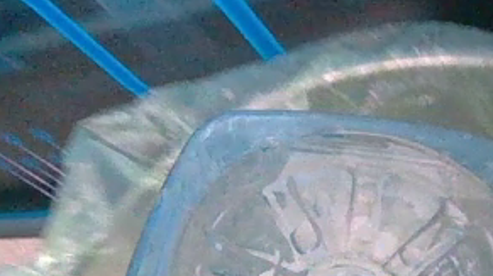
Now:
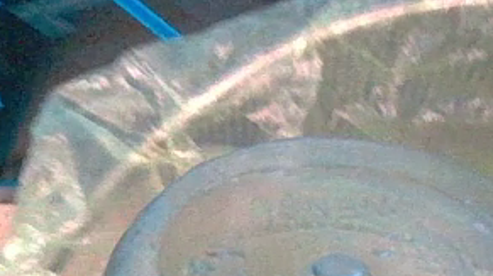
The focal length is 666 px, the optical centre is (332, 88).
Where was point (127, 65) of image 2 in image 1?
[147, 103]
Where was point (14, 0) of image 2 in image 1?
out of view
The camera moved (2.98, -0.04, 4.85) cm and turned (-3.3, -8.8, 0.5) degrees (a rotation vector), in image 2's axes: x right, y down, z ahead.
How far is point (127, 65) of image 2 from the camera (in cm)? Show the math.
In image 1: (147, 103)
Lens distortion: small
Corrected for the turn = (147, 103) rotated by (3.3, 8.8, -0.5) degrees = (253, 66)
Parallax in x = 253 - 127 = 126 px
Pixels from centre = 253 - 332 = -79 px
Depth = (focal length × move right - pixels from centre × move ahead) / parallax = (666 × 2.98 - (-79) × 4.85) / 126 = (1984.68 - (-383.15)) / 126 = 2367.83 / 126 = 18.8 cm
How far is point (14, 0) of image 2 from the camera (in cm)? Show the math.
In image 1: out of view, so can't triangulate
Estimated depth ≈ 41.9 cm
